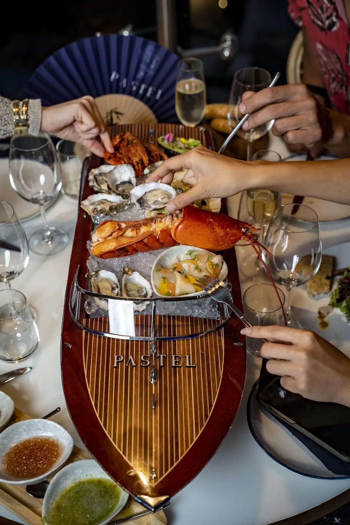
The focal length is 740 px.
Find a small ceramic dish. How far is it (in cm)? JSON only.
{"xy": [177, 257], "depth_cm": 114.2}
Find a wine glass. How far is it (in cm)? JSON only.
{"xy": [260, 213], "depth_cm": 130.9}
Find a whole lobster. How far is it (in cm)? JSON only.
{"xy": [174, 234], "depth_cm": 116.6}
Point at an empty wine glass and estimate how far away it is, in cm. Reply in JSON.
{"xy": [38, 185], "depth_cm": 131.6}
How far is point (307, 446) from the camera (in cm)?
105.9
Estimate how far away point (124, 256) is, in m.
1.186
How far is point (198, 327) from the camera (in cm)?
110.2
